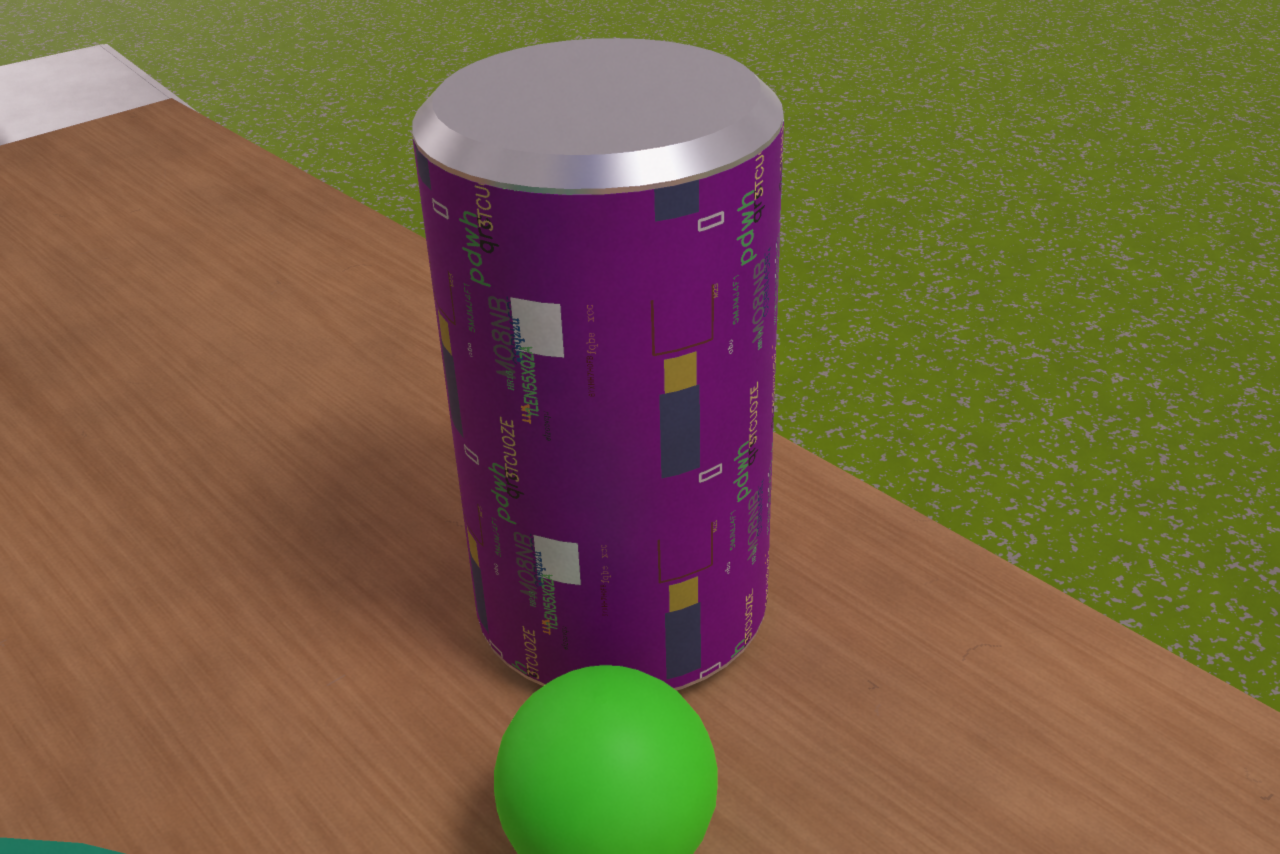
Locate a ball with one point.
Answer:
[605,768]

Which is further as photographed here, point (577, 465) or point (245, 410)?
point (245, 410)

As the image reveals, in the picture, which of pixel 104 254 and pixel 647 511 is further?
pixel 104 254

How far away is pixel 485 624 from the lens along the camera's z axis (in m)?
0.281

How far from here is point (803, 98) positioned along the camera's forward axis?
9.397 ft

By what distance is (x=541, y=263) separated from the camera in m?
0.214

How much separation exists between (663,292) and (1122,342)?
190.7 cm

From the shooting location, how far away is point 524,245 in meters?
0.213

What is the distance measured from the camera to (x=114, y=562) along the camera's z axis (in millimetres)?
317

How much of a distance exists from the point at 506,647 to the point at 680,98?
0.120m

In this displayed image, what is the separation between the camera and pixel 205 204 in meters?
0.490

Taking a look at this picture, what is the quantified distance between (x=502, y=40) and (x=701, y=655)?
3.178 metres

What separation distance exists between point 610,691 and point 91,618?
14.5cm

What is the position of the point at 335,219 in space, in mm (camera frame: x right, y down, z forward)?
(-111, -76, 475)

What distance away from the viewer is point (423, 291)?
0.428m

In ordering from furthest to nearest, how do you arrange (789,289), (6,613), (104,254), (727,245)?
(789,289) > (104,254) > (6,613) > (727,245)

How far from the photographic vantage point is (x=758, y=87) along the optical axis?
22.9 cm

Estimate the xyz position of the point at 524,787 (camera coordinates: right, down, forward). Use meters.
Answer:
(-0.019, 0.060, 0.217)
